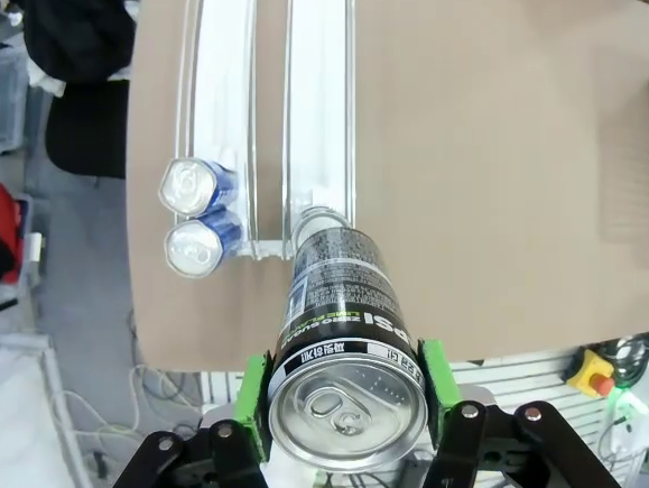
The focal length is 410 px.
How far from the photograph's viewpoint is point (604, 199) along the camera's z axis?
0.505 meters

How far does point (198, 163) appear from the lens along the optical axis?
0.335 m

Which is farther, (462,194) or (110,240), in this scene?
(110,240)

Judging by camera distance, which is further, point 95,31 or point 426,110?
point 95,31

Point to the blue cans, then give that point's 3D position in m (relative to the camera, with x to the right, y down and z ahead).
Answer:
(200, 248), at (-0.109, 0.004, 0.345)

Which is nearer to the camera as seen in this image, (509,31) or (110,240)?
(509,31)

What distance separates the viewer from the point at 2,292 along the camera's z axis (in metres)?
1.223

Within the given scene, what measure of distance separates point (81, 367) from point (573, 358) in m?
1.688

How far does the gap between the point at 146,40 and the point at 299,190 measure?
0.286m

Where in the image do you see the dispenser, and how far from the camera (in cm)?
[317,123], 46.9 cm

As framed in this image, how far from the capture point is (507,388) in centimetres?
68.3

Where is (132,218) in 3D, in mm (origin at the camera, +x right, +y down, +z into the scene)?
(-243, -32, 476)

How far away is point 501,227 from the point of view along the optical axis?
1.643 ft

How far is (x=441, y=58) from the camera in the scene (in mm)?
470

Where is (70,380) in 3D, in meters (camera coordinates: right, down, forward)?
(-1.077, 0.579, 1.421)

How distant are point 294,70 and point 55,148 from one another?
2.769ft

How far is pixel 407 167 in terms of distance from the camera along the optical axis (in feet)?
1.594

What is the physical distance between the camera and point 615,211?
508 mm

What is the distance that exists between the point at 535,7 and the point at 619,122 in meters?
0.218
